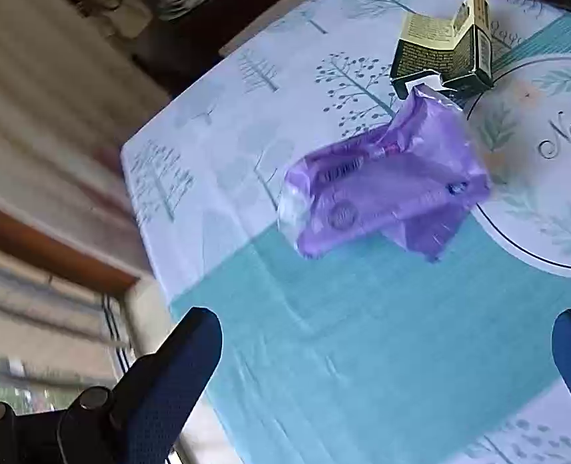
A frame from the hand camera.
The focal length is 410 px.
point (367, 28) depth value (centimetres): 38.4
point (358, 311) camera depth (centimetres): 28.9
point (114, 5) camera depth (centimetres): 77.4
